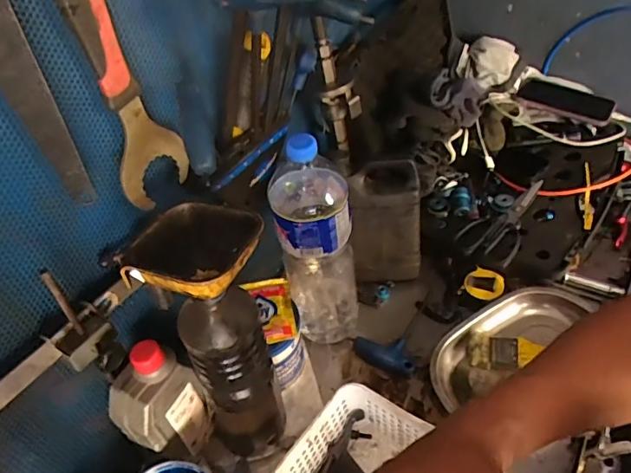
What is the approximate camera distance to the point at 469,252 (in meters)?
0.71

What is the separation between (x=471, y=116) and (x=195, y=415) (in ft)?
1.88

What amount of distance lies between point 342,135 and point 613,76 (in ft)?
1.57

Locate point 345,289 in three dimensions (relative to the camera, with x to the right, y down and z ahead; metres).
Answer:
(0.042, 0.075, 0.708)

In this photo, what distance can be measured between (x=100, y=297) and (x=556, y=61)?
0.81 metres

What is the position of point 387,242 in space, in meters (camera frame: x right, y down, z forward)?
(0.100, 0.009, 0.698)

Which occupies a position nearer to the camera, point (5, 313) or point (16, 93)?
point (16, 93)

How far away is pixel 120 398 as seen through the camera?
1.608 feet

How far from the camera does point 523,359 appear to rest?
23.71 inches

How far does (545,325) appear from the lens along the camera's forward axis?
2.133 feet

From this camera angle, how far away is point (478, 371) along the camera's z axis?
61.7 cm

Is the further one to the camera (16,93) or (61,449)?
(61,449)

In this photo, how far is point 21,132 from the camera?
37.3 cm

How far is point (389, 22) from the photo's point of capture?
0.75 metres

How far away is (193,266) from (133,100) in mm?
149

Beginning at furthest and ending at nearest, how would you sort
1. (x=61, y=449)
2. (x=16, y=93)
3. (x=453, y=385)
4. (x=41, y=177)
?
(x=453, y=385) > (x=61, y=449) > (x=41, y=177) > (x=16, y=93)

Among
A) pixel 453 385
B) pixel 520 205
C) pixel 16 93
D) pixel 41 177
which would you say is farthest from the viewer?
pixel 520 205

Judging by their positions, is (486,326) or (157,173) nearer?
(157,173)

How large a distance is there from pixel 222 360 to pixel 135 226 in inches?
6.07

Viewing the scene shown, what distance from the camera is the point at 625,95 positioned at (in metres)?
0.81

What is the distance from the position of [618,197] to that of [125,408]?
0.74 meters

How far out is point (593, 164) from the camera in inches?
29.56

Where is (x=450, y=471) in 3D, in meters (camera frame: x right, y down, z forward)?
(0.074, 0.129, 0.275)
